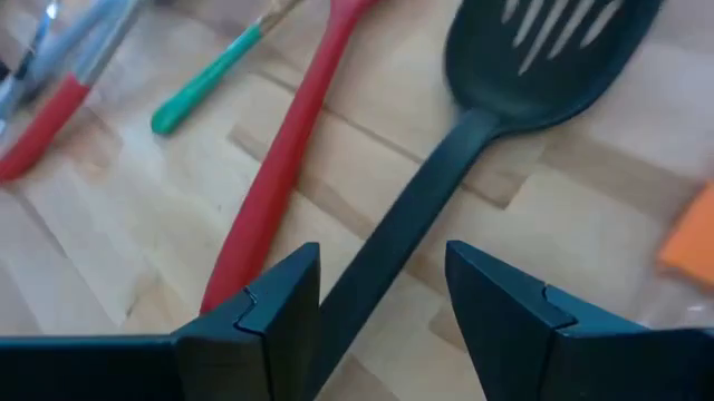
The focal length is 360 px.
Camera-to-red spoon seen at (283, 145) range?
Options: 0.056 m | 0.031 m | 0.183 m | 0.102 m

0.183 m

In terms of distance from the camera, does the black slotted spoon seen at (536, 56) exceed pixel (490, 267)?
Options: Yes | No

Yes

What's the distance from my viewpoint to pixel (293, 80)?
Options: 0.317 m | 0.484 m | 0.739 m | 0.207 m

0.207 m

Report the depth value at pixel (637, 304).
Options: 0.124 m | 0.028 m | 0.258 m | 0.059 m

0.124 m

Guess how far pixel (85, 238) is from the lens.
Options: 0.398 m | 0.247 m

0.247 m

Find the distance between pixel (177, 167) and the camera.
Options: 0.416 m | 0.227 m | 0.759 m | 0.124 m

0.227 m

depth of pixel (219, 280)
Options: 0.177 m | 0.308 m

0.177 m

Determine the distance from pixel (254, 248) to the red spoon seen at (283, 145).
Options: 0.097 m | 0.175 m | 0.053 m | 0.318 m

0.053 m

